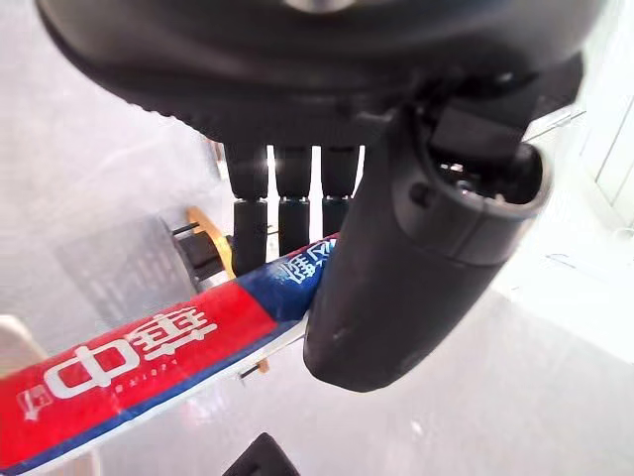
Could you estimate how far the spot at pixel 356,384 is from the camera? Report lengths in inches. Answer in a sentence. The camera is separated from the spot at pixel 356,384 by 3.3 inches.
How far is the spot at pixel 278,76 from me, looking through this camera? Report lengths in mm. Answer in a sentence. The spot at pixel 278,76 sits 44 millimeters from the camera.
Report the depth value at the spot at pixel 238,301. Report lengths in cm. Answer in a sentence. From where the picture was taken, the spot at pixel 238,301 is about 9.8 centimeters away.
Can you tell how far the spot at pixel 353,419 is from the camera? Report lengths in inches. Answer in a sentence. The estimated depth of the spot at pixel 353,419 from the camera is 26.8 inches.
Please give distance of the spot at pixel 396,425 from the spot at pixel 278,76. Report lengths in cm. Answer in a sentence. The segment joining the spot at pixel 396,425 and the spot at pixel 278,76 has a length of 78.2 centimeters.
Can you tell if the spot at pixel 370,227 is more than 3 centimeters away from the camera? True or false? True
